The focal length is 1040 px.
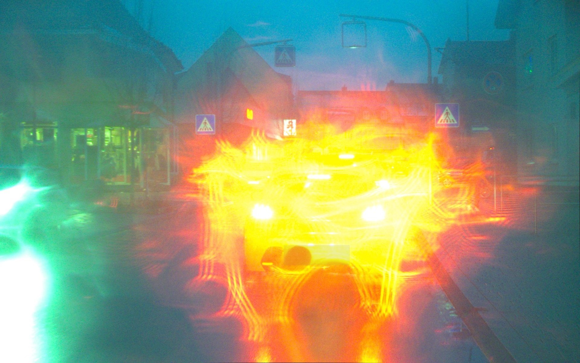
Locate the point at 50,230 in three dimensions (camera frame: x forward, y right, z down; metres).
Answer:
(19.39, -4.44, 0.97)

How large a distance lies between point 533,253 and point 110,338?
8852 millimetres

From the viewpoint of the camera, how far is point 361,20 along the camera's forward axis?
32.6 meters

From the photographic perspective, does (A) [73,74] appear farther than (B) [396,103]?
Yes

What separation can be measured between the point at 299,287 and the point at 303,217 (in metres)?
0.74

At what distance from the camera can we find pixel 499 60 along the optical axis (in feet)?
88.9

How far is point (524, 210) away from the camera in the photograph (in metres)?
27.3

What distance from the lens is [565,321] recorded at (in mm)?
9395

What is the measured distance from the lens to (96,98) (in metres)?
45.8

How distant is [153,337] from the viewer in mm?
8800

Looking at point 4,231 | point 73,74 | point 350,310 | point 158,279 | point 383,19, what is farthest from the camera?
point 73,74

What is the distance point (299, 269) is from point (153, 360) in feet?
11.6

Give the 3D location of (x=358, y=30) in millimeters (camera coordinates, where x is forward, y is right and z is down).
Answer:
(32591, 2209, -4619)

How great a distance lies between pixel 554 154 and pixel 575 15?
512 centimetres

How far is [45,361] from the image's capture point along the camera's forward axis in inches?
305

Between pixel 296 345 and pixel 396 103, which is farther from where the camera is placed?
pixel 396 103

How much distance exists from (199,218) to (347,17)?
35.8ft

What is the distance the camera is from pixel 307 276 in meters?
11.1

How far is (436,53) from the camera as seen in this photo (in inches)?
1073

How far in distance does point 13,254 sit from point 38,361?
31.9ft

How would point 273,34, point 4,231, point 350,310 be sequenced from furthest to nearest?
point 273,34 > point 4,231 > point 350,310

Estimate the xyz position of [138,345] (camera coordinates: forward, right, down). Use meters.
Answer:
(8.61, -1.24, 1.38)
